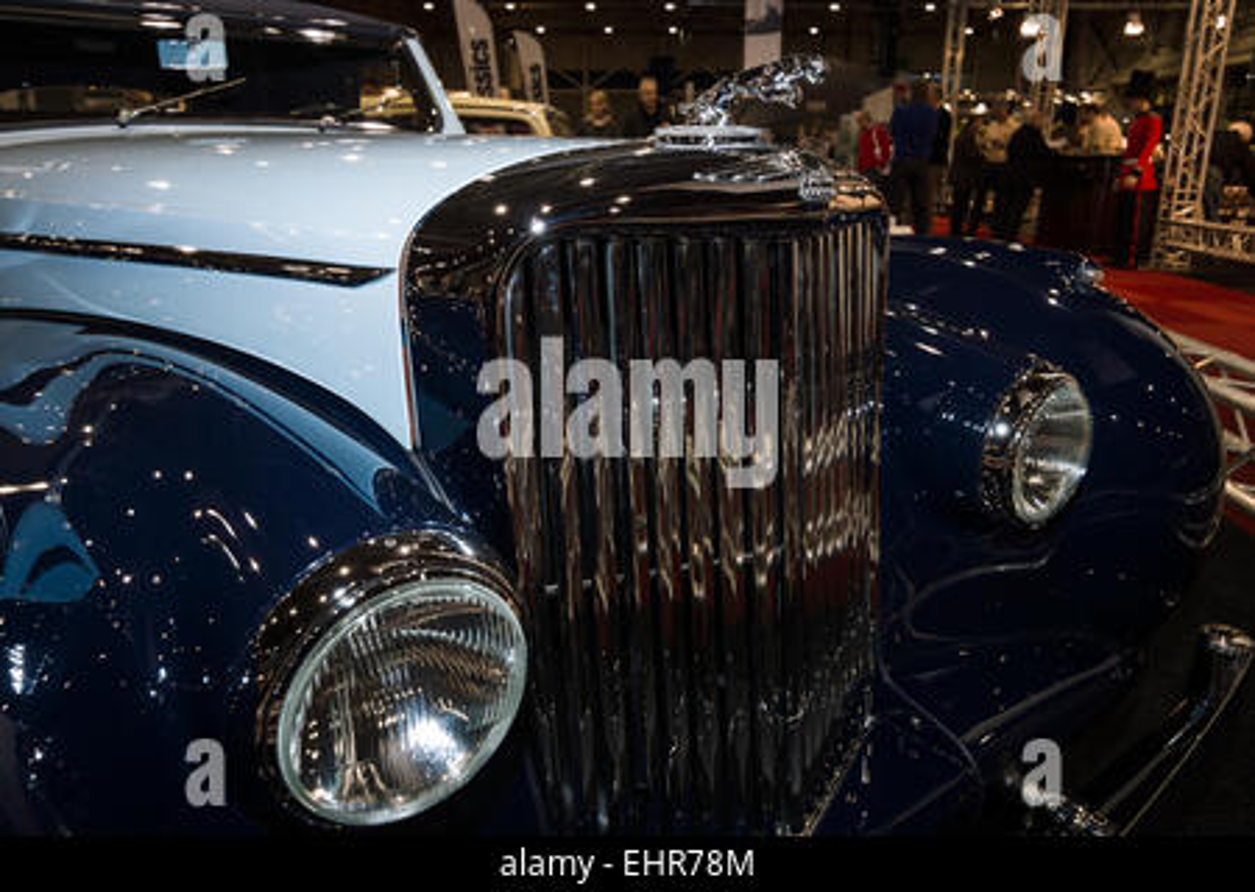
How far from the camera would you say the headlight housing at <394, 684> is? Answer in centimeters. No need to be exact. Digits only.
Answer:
98
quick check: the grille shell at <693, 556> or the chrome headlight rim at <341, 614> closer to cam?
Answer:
chrome headlight rim
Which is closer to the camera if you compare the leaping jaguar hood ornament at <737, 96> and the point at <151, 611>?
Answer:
point at <151, 611>
